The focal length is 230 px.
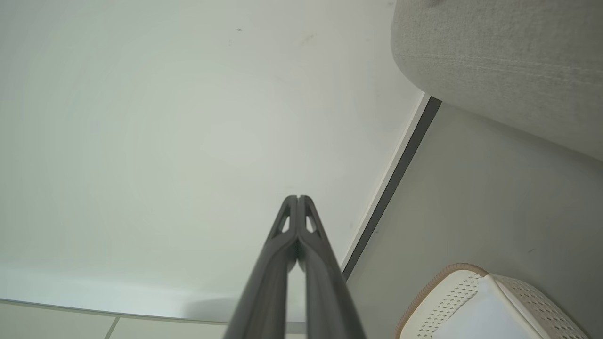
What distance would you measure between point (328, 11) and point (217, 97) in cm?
34.9

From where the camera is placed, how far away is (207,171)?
72.8 centimetres

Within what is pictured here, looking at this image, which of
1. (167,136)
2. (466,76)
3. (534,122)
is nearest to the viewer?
(534,122)

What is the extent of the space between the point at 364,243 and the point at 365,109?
0.543 meters

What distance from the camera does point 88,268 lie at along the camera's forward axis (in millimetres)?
896

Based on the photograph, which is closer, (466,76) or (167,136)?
(466,76)

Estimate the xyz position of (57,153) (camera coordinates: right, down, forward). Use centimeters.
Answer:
(-72.6, -10.2, 64.8)

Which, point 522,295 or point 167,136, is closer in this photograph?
point 522,295

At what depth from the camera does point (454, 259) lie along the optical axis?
0.553 m

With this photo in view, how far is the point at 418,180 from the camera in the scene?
28.60 inches

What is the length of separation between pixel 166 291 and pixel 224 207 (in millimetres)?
550

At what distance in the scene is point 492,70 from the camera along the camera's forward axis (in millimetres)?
198

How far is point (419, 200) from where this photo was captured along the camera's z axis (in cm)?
70.9

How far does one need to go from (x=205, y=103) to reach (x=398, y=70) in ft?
1.756

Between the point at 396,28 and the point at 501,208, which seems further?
the point at 501,208

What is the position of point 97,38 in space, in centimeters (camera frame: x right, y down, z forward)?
(-48.8, -35.8, 51.9)

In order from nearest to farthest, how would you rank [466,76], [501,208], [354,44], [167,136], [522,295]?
1. [466,76]
2. [522,295]
3. [501,208]
4. [354,44]
5. [167,136]

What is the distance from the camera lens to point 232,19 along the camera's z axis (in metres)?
0.528

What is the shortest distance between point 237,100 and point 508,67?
0.579 m

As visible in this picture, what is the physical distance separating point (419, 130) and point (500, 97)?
53.6cm

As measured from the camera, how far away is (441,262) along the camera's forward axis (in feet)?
1.943

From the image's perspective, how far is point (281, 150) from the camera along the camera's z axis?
0.711m

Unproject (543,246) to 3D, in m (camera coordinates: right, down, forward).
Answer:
(0.429, 0.104, 0.380)
